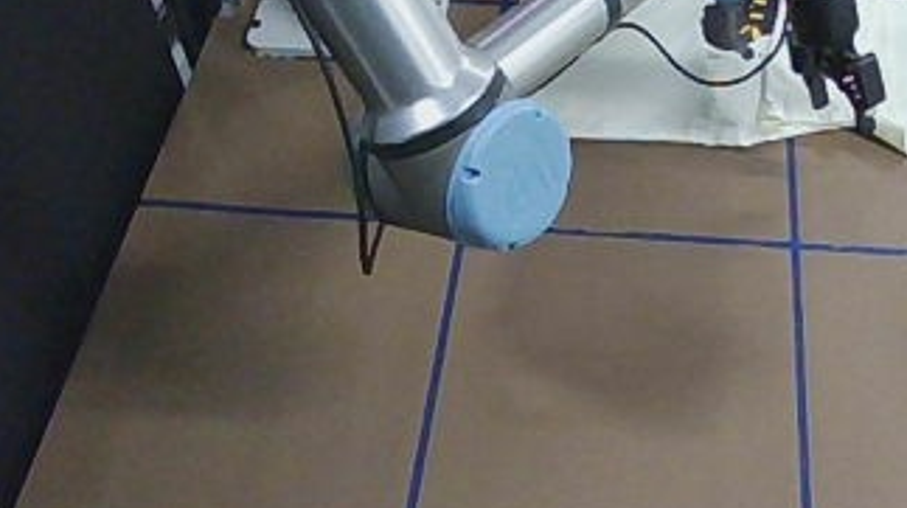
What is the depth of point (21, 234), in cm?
109.9
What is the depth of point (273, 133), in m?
1.339
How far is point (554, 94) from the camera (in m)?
1.372
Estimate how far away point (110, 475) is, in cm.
106.2
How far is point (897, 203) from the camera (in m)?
1.274
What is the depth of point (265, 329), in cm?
116.6
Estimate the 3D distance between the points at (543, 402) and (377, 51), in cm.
50.6
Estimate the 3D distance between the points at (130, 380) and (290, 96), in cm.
43.7
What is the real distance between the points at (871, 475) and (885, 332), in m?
0.179
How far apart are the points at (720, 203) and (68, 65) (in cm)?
76.8
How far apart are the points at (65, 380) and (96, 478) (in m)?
0.144
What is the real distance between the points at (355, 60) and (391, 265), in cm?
52.2
